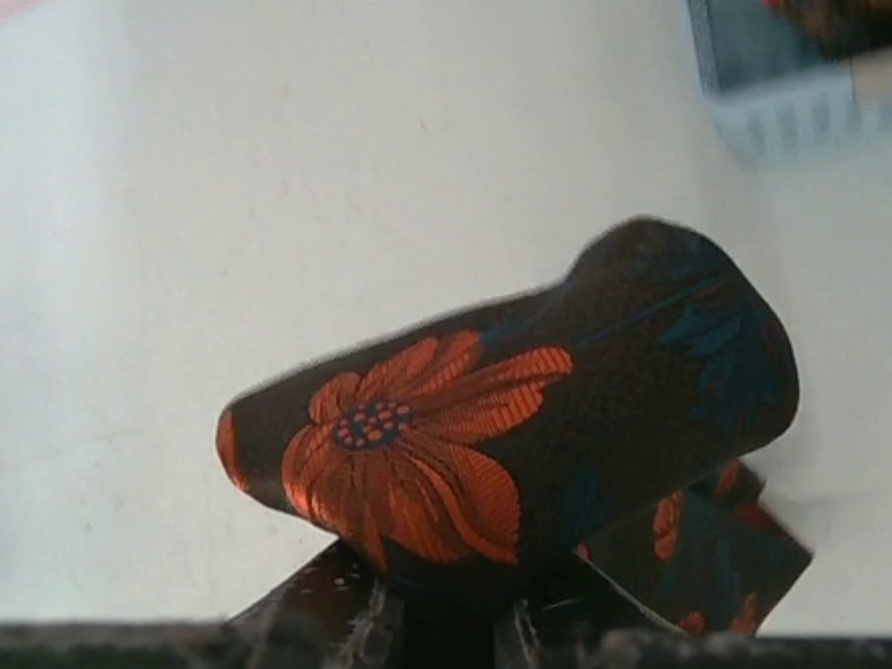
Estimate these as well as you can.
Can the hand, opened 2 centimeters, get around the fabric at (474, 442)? No.
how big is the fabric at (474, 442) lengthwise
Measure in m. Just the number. 0.062
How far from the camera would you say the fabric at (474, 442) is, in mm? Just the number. 95
